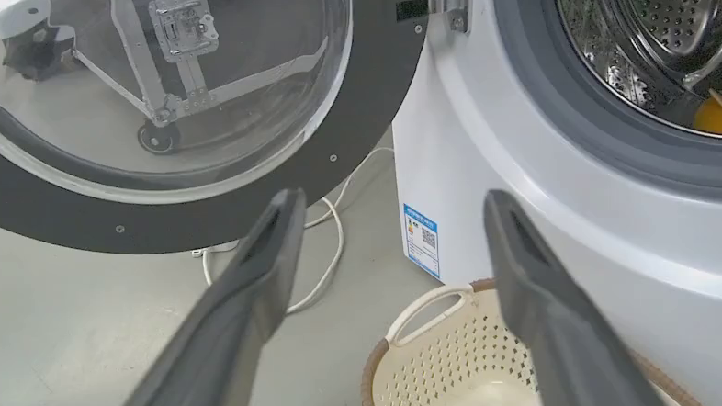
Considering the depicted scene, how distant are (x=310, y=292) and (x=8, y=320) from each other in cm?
51.8

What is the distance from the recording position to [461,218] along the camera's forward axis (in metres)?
0.56

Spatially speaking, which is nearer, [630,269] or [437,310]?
[630,269]

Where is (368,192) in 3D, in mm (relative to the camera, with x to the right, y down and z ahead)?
(17, -24, 949)

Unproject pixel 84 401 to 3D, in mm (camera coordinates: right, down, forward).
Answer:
(-379, 273, 639)

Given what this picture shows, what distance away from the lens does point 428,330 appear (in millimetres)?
495

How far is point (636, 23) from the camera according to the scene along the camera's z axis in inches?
24.96

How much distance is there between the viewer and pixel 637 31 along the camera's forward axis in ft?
2.08

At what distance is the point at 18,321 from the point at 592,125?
911mm

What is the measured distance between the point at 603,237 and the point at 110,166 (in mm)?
449

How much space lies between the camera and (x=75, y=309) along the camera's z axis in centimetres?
78.5

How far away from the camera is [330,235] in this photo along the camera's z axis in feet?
2.80

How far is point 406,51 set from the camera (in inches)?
16.86

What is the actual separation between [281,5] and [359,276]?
48.7cm

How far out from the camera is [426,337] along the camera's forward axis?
49.8 centimetres

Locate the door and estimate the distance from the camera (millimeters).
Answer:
[384, 81], 435 millimeters

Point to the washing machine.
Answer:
(622, 263)

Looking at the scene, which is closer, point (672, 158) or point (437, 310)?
point (672, 158)
